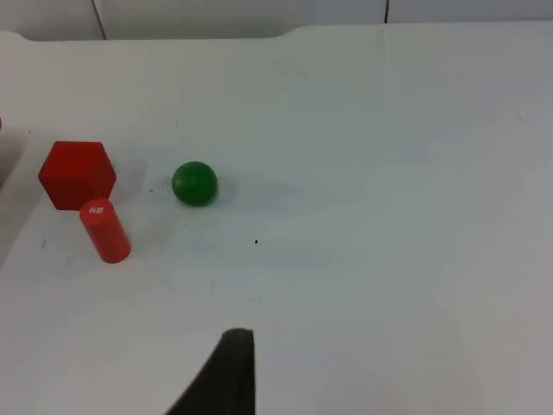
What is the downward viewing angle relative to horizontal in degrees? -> 48°
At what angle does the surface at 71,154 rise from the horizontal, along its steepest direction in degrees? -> 1°
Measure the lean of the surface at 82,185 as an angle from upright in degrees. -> 2°
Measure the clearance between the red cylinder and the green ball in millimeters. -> 61 mm
